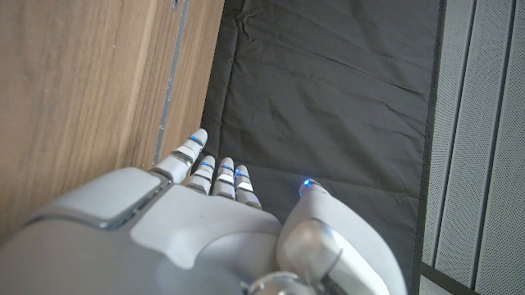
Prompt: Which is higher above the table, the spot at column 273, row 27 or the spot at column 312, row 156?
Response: spot at column 312, row 156

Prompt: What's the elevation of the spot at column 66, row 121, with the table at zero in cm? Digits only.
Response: 0.0

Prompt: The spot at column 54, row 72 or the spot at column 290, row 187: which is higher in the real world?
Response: spot at column 290, row 187

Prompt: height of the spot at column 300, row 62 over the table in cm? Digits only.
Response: 26.6

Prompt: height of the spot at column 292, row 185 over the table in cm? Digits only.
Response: 30.5

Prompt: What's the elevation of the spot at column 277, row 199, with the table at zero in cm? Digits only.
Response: 26.7

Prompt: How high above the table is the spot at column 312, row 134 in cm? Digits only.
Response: 34.7

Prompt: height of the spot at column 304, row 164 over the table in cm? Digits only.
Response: 33.5

